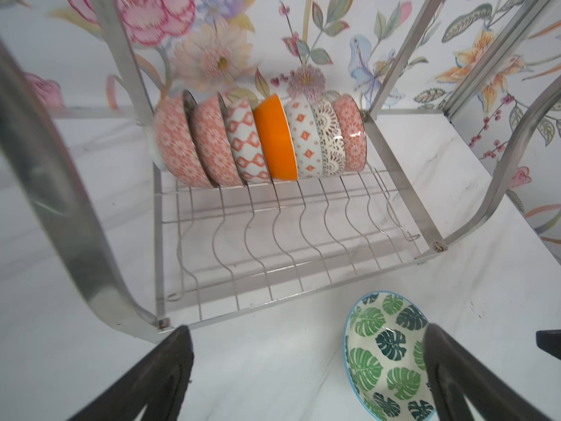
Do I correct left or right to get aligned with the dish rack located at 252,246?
left
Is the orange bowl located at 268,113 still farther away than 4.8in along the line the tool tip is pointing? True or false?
true
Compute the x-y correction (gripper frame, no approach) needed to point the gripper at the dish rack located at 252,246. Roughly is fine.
left 3in and down 4in
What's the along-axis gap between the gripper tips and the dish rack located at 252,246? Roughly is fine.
about 8in
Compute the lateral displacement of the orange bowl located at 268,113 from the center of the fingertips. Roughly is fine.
left 2in
